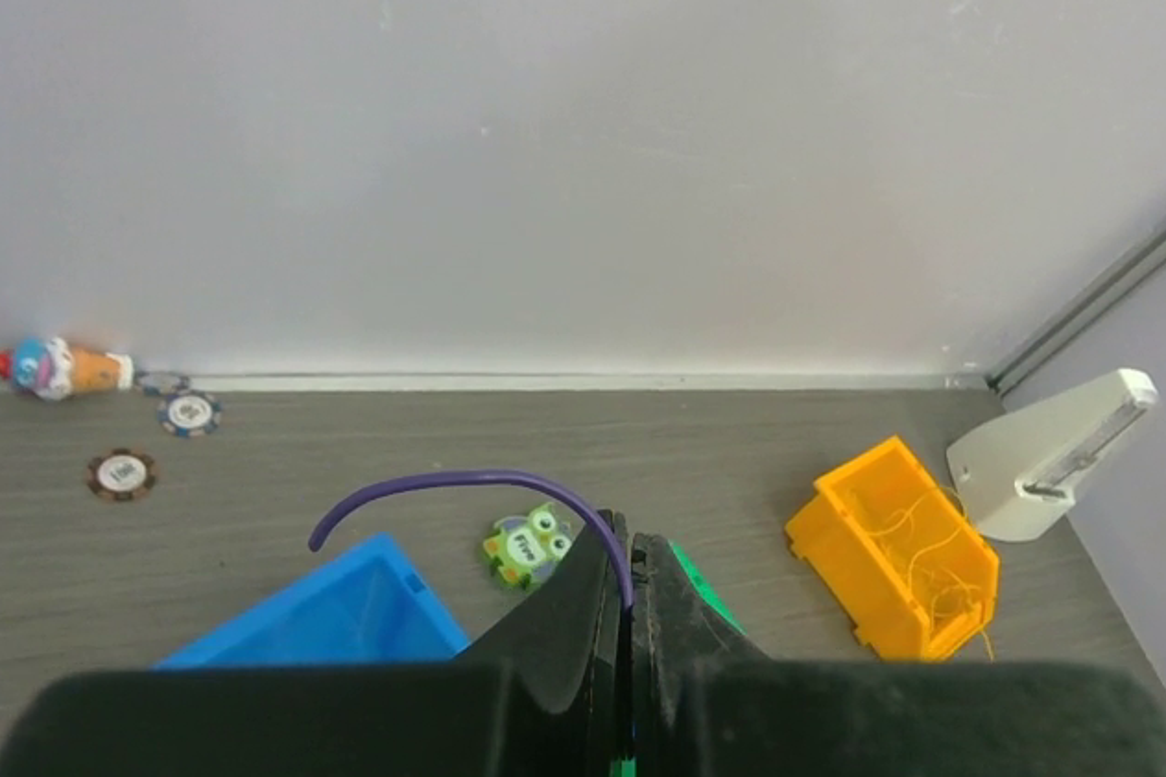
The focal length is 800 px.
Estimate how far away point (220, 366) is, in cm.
59.4
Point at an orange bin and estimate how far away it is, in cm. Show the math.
Location: (901, 604)
Opposite edges: (830, 471), (963, 643)
Size in pixels = √((963 − 830)² + (643 − 471)²) = 217 px
Actual size ≈ 18.4 cm
Depth = focal length × actual size / size in pixels = 800 × 18.4 / 217 = 67.8 cm
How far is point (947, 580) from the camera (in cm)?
71.5
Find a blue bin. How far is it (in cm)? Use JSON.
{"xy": [358, 617], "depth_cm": 49.3}
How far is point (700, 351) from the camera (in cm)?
76.0
